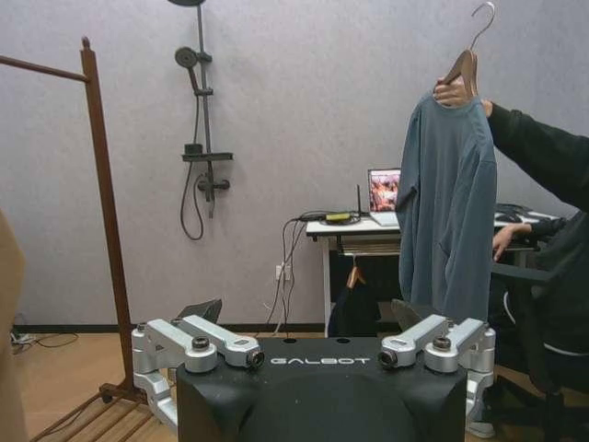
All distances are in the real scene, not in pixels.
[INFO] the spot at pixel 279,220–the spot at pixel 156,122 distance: 0.92 m
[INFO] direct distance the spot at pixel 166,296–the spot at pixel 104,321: 0.47 m
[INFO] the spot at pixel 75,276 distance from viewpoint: 2.31 m
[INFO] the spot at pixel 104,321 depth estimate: 2.34 m
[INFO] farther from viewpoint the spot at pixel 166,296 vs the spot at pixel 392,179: The spot at pixel 166,296
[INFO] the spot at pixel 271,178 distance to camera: 2.11 m
